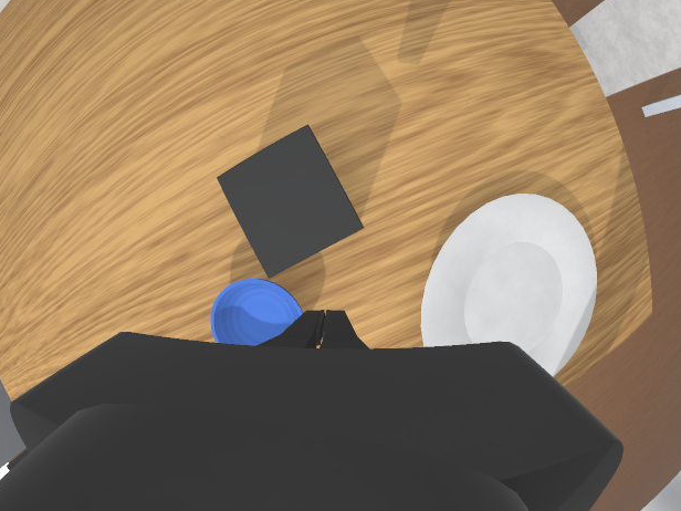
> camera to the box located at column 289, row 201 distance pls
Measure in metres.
0.181 metres
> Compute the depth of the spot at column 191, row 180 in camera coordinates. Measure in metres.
0.243 metres
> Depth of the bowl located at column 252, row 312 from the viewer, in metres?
0.253 metres
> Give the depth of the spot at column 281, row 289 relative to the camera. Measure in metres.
0.227 metres
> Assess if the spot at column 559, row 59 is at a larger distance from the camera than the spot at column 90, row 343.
no
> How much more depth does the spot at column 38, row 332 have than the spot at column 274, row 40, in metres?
0.040 metres
